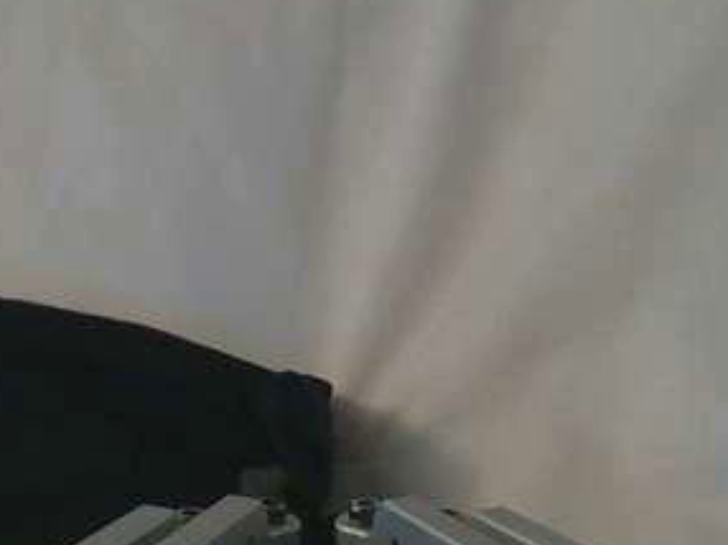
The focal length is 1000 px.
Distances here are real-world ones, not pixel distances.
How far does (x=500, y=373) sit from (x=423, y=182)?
2.26 inches

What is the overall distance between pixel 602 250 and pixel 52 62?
220 millimetres

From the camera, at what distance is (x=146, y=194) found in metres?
0.267

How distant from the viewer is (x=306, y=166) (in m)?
0.252

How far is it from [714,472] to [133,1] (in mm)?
261

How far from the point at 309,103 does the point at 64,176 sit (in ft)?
0.258

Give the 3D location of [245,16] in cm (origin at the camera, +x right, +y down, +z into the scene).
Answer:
(-3.7, -8.0, 30.7)

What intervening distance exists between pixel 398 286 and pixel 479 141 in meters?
0.041

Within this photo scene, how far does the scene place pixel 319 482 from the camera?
0.188 m

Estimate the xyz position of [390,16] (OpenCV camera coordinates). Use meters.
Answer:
(0.007, -0.071, 0.276)

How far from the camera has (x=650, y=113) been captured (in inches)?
8.37

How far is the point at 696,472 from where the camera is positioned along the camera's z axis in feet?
0.544

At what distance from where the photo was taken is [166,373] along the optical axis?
0.721 ft

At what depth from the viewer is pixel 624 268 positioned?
0.194 metres

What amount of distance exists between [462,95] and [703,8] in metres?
0.056

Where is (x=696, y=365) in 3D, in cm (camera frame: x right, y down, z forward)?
(5.6, 1.6, 17.6)

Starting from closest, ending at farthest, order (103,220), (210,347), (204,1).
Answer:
(210,347)
(103,220)
(204,1)

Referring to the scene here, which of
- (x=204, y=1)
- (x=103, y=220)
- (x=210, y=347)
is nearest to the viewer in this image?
(x=210, y=347)

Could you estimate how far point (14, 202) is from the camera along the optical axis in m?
0.289

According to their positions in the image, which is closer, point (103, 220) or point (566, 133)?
point (566, 133)

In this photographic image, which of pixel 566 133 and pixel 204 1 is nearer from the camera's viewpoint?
pixel 566 133

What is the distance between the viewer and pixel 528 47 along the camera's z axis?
0.243 meters

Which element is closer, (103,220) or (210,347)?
(210,347)
